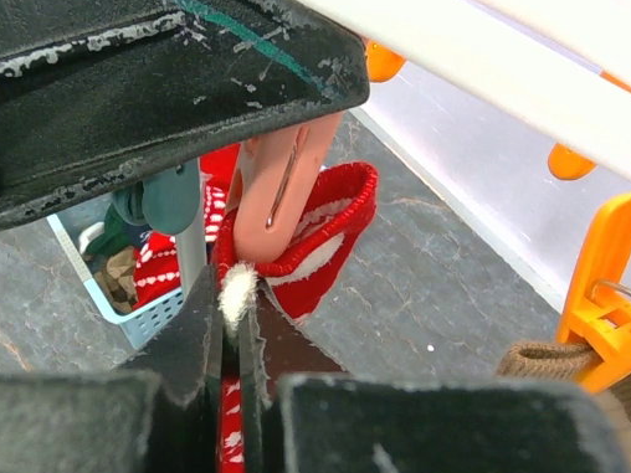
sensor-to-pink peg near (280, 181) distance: 12.3 cm
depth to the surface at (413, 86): 73.3 cm
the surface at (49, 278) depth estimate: 60.3 cm
